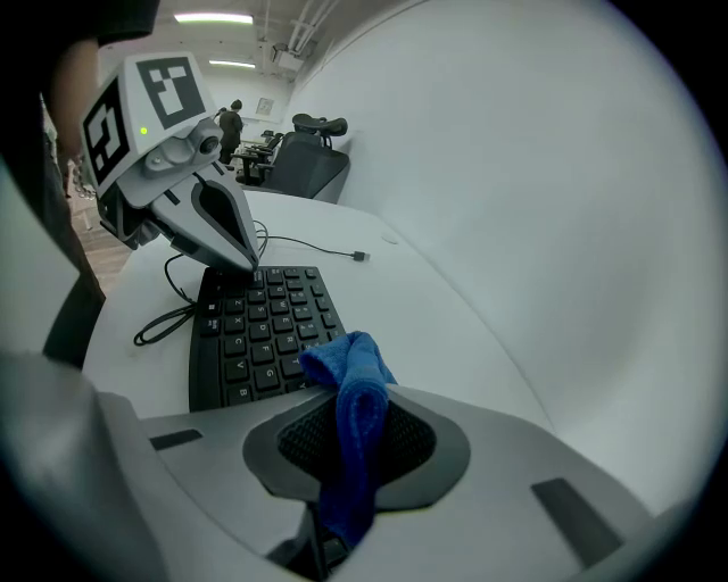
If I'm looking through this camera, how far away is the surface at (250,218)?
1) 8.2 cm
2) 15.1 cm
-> 2) 15.1 cm
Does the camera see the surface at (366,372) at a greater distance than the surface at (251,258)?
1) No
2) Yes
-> 1) No
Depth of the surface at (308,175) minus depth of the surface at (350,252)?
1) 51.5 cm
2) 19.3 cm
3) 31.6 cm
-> 1) 51.5 cm
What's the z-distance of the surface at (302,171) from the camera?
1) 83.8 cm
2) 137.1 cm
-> 1) 83.8 cm
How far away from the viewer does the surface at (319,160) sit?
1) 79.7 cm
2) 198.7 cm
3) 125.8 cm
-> 1) 79.7 cm
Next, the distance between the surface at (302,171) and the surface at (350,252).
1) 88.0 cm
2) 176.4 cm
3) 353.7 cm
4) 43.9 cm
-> 1) 88.0 cm
